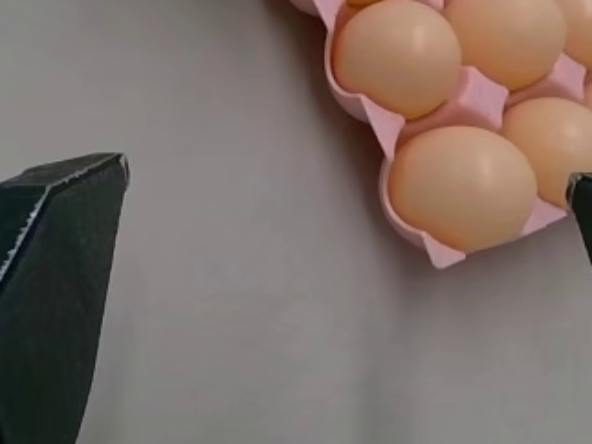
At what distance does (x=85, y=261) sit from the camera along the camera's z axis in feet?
0.281

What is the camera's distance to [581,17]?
26.3 cm

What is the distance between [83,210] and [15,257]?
0.019 meters

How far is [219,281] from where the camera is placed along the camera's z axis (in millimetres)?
201

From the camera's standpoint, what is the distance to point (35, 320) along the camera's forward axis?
7.0 centimetres

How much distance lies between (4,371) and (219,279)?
0.138 m

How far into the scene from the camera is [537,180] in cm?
23.0

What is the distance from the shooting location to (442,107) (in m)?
0.231

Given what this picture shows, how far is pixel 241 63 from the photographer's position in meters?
0.240

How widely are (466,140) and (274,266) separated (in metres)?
0.069

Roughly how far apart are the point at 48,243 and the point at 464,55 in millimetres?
196

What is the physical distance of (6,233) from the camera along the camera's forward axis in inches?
2.66

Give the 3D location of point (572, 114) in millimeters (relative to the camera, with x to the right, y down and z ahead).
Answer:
(93, -36, 240)

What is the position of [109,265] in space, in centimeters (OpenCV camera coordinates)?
(-2.5, 0.6, 9.9)

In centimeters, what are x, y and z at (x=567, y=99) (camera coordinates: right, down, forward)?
(9.5, -4.3, 24.8)

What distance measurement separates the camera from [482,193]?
8.31 inches
